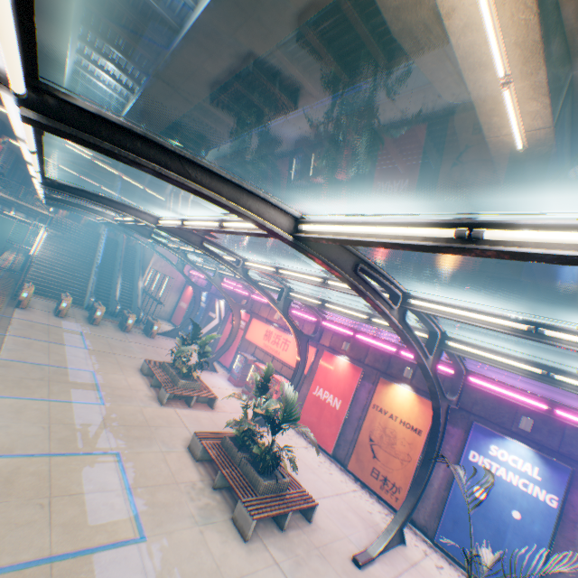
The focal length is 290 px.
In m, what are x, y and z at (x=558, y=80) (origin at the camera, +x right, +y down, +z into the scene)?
(6.33, -4.88, 6.78)

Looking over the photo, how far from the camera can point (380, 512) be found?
11.0 meters

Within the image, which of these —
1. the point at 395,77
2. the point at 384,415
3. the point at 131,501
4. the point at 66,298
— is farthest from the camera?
the point at 66,298

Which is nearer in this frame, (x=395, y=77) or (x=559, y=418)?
(x=559, y=418)

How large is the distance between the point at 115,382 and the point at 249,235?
37.4ft

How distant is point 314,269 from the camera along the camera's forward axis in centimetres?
4912

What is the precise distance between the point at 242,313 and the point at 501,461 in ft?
57.1

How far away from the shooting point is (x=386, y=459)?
12.0m

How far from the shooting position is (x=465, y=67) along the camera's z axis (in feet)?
21.8

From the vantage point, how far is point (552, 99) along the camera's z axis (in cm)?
675

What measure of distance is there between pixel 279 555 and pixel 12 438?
748 cm

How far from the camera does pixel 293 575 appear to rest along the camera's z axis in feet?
22.3

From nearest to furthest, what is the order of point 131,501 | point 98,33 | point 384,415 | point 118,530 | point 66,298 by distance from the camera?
point 118,530 < point 131,501 < point 384,415 < point 98,33 < point 66,298

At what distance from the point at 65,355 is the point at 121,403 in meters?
4.65

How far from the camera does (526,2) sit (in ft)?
17.0

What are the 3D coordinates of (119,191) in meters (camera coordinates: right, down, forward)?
(-23.73, -13.73, 40.50)

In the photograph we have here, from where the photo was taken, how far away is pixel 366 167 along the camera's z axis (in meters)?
17.3

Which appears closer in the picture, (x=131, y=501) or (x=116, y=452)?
(x=131, y=501)

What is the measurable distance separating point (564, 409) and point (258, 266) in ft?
34.5

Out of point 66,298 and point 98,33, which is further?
point 66,298

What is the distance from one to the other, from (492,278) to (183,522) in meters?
34.8

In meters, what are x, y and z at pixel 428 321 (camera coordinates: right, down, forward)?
(3.70, 0.85, 7.67)

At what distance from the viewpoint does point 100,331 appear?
62.2 feet
